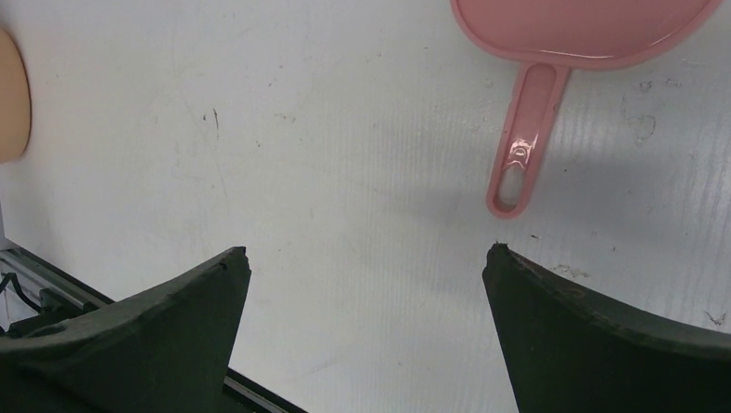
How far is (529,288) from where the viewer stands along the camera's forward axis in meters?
0.107

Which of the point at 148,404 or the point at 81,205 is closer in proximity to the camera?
the point at 148,404

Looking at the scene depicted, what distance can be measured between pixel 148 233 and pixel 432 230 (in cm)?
33.4

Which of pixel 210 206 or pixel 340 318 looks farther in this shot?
pixel 210 206

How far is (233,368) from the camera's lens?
1.248 feet

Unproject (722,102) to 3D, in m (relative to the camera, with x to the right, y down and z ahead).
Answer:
(0.146, -0.043, 0.162)

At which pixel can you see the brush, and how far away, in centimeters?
(524, 148), 20.7 centimeters

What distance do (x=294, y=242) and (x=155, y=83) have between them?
0.221 meters

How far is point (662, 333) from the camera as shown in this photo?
6.9cm

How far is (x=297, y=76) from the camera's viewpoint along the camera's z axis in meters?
0.287

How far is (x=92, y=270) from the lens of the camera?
1.732 feet

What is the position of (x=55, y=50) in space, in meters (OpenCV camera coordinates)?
(-0.385, -0.194, 0.500)

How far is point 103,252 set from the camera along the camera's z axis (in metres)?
0.502

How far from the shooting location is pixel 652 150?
17.7 cm

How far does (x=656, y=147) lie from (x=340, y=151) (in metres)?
0.177

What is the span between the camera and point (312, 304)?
1.015ft

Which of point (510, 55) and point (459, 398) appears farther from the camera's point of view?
point (459, 398)
